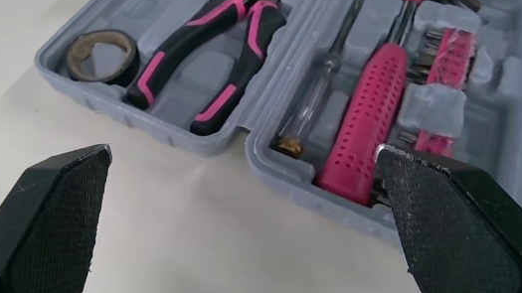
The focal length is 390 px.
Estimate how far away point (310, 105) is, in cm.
20.6
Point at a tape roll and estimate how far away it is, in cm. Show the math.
Location: (81, 49)
Edges: (66, 51), (138, 60)
Size in pixels = √((138 - 66)² + (60 - 51)²) = 73 px
Real size ≈ 4.3 cm
Distance from the camera = focal length × real size / size in pixels = 390 × 4.3 / 73 = 23.0 cm
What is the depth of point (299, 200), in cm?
17.7
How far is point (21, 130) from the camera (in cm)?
21.1
